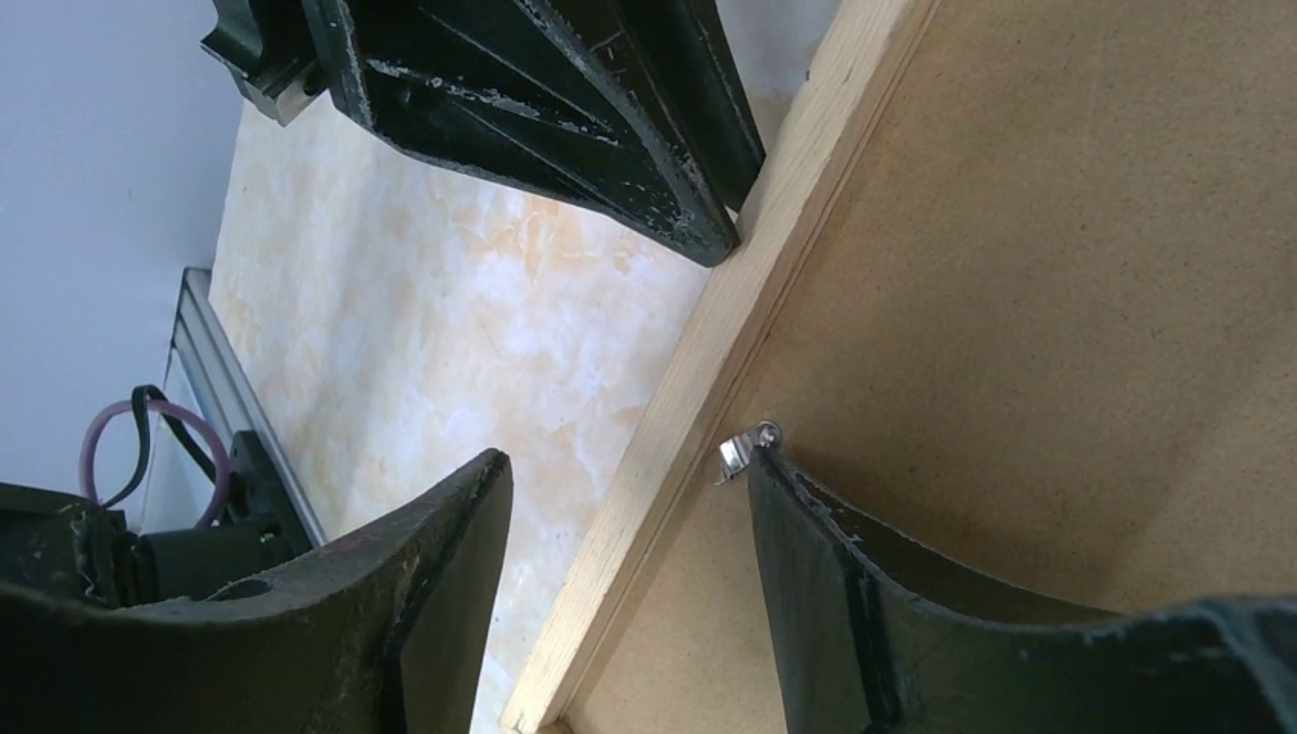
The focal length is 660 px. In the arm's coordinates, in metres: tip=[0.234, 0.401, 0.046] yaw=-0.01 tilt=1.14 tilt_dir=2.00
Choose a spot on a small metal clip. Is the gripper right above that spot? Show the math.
Small metal clip: pixel (763, 435)
Where the gripper would land: (668, 461)
Gap right in the image ~ 0.021 m
Gap up in the image ~ 0.006 m
Image right, in the arm's axes = (cos(yaw), sin(yaw)) = (cos(-0.01), sin(-0.01)) = (1.000, -0.010)
Image up, in the arm's axes = (-sin(yaw), cos(yaw)) = (0.010, 1.000)
Move = gap right * image right + gap up * image up = 0.021 * (1.000, -0.010) + 0.006 * (0.010, 1.000) = (0.021, 0.006) m
New position = tip + move = (0.234, 0.401) + (0.021, 0.006) = (0.255, 0.407) m
Distance to move = sqrt(0.021**2 + 0.006**2) = 0.022 m
Lined up (within 0.02 m)? 0.022 >= 0.02, so no
